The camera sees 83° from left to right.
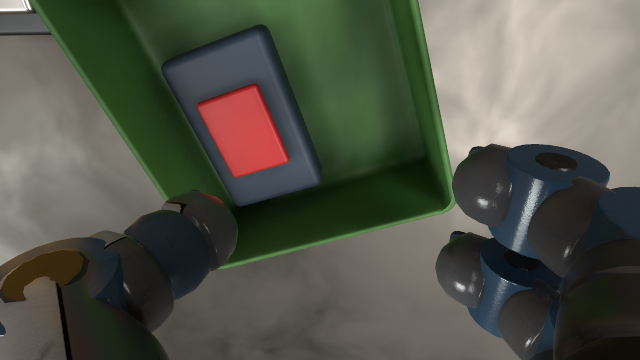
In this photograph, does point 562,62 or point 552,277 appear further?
point 562,62

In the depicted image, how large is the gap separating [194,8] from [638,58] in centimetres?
20.5

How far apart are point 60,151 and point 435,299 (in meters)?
0.253

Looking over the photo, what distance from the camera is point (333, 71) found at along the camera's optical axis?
0.173 m

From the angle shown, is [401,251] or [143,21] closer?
[143,21]

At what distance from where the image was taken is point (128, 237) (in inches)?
3.31

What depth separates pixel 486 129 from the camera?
0.189 m

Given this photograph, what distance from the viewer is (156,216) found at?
9.2 centimetres

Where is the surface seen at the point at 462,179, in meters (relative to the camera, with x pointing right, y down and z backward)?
(0.037, 0.000, -0.094)

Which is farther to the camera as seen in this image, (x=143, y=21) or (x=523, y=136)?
(x=523, y=136)

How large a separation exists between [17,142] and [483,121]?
253mm

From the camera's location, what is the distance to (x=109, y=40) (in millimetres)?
148

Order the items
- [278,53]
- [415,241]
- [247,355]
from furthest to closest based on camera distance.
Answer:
1. [247,355]
2. [415,241]
3. [278,53]

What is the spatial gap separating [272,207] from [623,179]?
0.196 metres

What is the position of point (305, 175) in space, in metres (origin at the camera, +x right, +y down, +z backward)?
(-0.007, -0.002, -0.181)

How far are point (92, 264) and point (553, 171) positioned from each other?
0.102 meters

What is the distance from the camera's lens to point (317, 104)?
0.597ft

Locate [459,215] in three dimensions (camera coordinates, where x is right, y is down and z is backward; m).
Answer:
(0.084, 0.021, -0.217)

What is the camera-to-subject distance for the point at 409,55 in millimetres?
149

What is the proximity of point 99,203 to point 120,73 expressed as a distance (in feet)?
0.349

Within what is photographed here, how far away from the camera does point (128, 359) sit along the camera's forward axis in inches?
2.32

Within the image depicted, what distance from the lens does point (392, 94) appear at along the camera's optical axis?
0.584 feet

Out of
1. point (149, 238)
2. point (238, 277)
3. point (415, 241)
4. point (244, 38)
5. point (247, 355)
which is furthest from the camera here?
point (247, 355)
